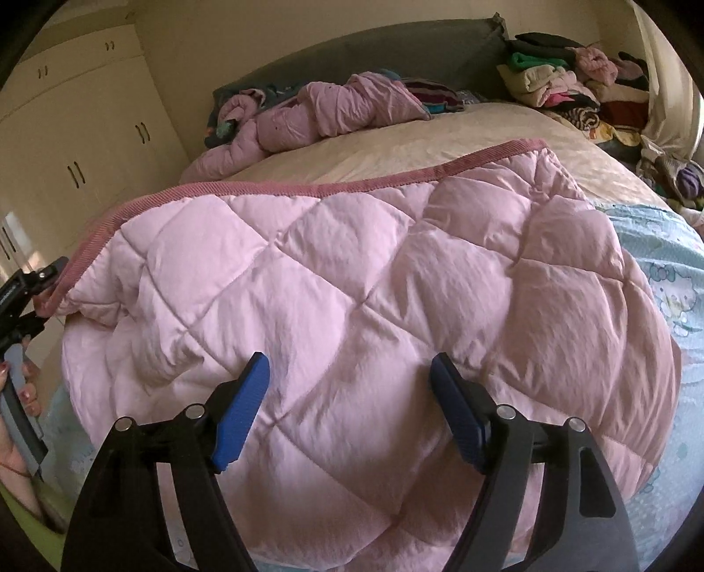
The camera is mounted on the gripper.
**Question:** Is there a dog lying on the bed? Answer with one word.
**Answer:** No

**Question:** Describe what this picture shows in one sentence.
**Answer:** A gripper with two blue-padded fingers is in front of a puffy pink quilted item with a darker pink edge, on a bed with piles of clothes and fabric behind it and white cabinets to the left.

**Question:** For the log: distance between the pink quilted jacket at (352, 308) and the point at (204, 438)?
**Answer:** The vector from the pink quilted jacket at (352, 308) to the point at (204, 438) has a length of 3.8 in.

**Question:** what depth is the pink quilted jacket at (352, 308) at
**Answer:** The camera is separated from the pink quilted jacket at (352, 308) by 5.6 in.

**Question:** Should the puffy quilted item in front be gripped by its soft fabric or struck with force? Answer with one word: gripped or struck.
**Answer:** Gripped

